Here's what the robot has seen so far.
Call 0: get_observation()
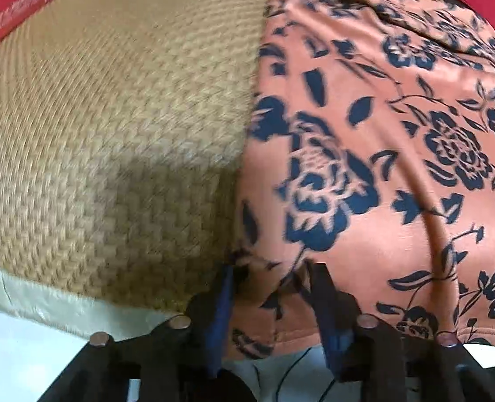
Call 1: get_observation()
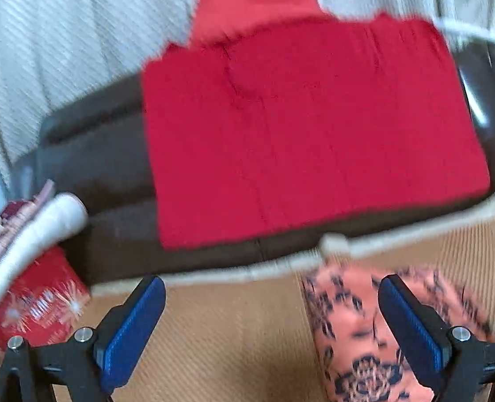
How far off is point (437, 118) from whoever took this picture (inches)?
~21.3 inches

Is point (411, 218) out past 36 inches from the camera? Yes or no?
No

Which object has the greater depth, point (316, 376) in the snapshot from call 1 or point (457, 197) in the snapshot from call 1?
Point (457, 197) in the snapshot from call 1

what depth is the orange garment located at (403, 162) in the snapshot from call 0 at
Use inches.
~4.8 inches

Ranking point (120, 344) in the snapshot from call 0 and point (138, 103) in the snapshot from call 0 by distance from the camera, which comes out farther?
Point (138, 103) in the snapshot from call 0

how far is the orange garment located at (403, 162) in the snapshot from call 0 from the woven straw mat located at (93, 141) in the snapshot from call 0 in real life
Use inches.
~5.7 inches

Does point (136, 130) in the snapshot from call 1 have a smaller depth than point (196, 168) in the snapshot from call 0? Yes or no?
No

